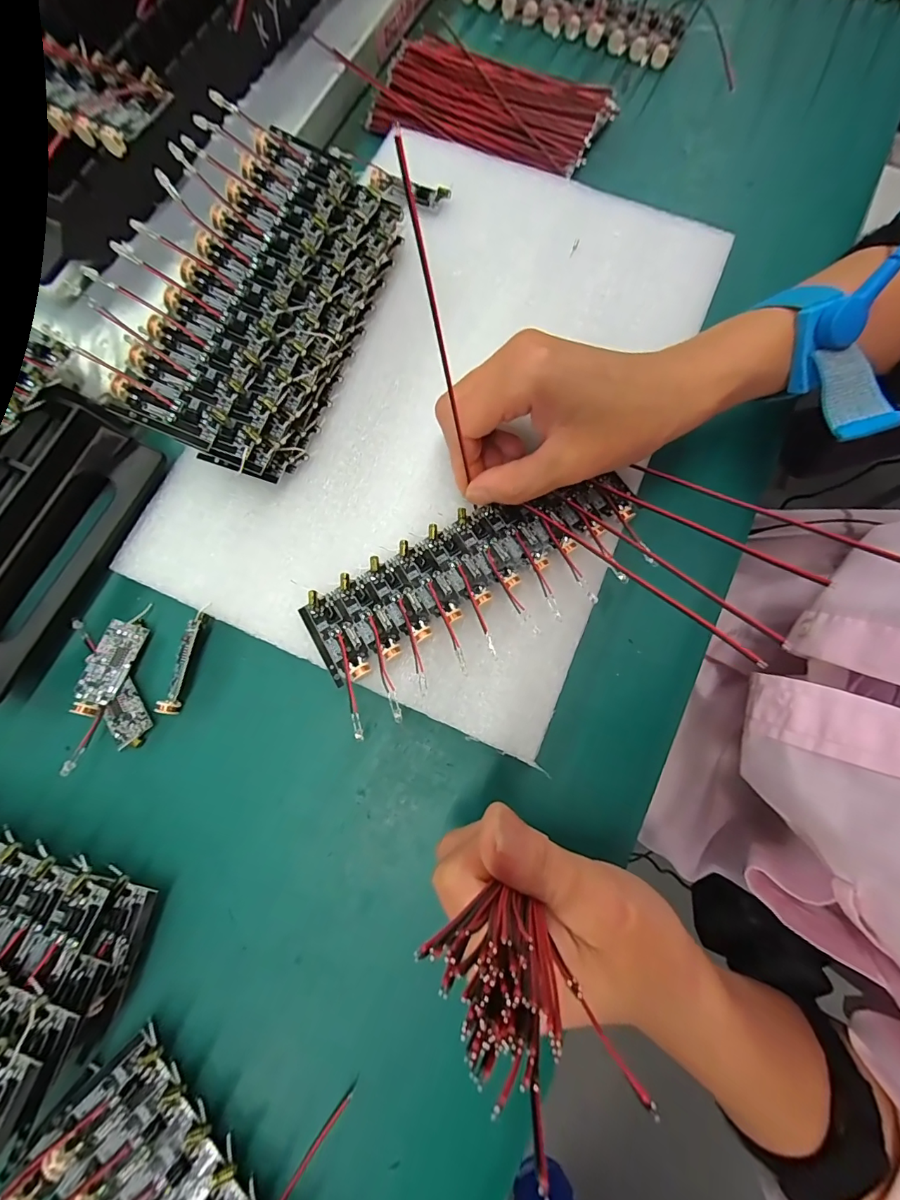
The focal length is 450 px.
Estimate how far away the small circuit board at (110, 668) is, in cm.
20.5
